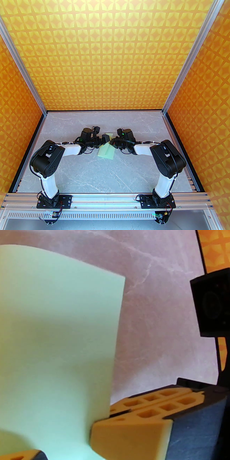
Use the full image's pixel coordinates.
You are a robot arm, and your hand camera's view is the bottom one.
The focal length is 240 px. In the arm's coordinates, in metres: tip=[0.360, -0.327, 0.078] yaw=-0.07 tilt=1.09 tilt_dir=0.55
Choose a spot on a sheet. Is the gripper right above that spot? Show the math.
Sheet: pixel (39, 354)
Where the gripper would land: (65, 437)
Error right in the picture ≈ -0.014 m
Error up in the picture ≈ 0.043 m
Picture right, in the arm's axes = (cos(yaw), sin(yaw)) = (cos(-0.07), sin(-0.07)) = (0.998, -0.070)
Picture up, in the arm's axes = (-sin(yaw), cos(yaw)) = (0.070, 0.998)
Move = error right * picture right + error up * picture up = -0.014 * (0.998, -0.070) + 0.043 * (0.070, 0.998) = (-0.011, 0.044) m
Target = tip + move = (0.360, -0.327) + (-0.011, 0.044) = (0.349, -0.283) m
Distance to move = sqrt((-0.011)^2 + 0.044^2) = 0.045 m
Lined up (within 0.02 m)? 0.045 >= 0.02, so no
